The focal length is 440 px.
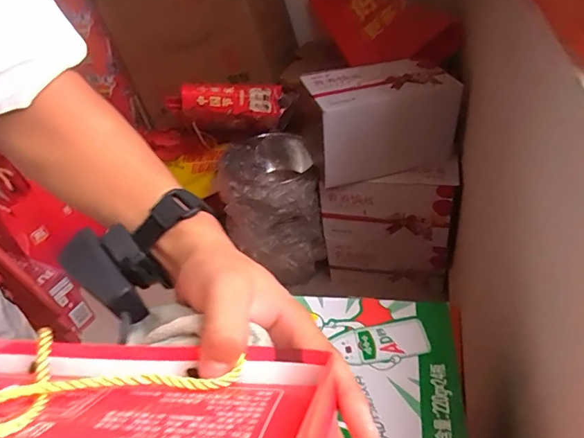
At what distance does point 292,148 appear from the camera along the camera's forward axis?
1.297m

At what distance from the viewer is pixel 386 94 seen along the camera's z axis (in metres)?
1.020

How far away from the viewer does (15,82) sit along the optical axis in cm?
31.5

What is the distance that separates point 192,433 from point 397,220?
106.7 centimetres

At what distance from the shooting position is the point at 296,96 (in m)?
1.290

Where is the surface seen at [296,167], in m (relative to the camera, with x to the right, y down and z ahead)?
(0.018, -0.152, 1.311)

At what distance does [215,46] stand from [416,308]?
1110 mm

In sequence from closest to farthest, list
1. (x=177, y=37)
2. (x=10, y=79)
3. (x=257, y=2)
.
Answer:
(x=10, y=79) < (x=257, y=2) < (x=177, y=37)

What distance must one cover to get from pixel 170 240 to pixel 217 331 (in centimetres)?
9.8

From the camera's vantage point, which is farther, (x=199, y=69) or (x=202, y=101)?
(x=199, y=69)

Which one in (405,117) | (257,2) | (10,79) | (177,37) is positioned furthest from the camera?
(177,37)

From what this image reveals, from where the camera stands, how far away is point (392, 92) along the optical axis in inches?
40.23

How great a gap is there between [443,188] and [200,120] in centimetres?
69.1

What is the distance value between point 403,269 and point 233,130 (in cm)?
65.8

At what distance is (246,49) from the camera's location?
1301 mm

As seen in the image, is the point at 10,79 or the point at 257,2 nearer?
the point at 10,79

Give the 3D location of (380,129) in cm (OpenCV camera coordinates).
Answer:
(22.2, -22.1, 108.7)

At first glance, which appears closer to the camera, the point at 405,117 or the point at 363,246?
the point at 405,117

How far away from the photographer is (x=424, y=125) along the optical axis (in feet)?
3.491

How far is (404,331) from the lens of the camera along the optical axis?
17.93 inches

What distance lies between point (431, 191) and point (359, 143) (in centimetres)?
23.0

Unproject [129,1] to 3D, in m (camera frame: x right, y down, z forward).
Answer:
(-0.466, -0.634, 1.334)

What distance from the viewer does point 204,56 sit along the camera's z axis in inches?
53.46
